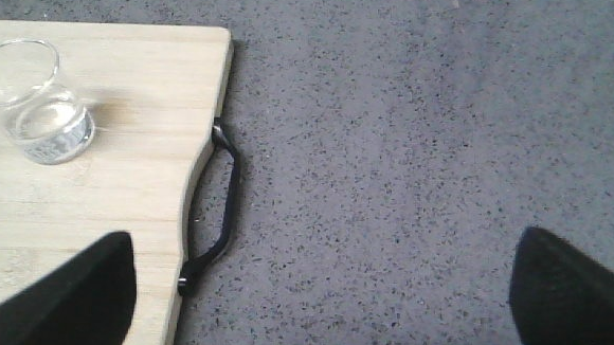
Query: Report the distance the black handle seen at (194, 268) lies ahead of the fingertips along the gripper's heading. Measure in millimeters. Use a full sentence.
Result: The remaining forward travel before the fingers are even with the black handle seen at (194, 268) is 134 millimeters.
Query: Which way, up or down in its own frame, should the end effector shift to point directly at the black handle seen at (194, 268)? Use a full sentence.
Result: In gripper coordinates, pointing straight at the black handle seen at (194, 268) requires the gripper to move down.
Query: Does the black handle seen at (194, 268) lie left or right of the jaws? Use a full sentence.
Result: In the photo, the black handle seen at (194, 268) is found to the left of the gripper.
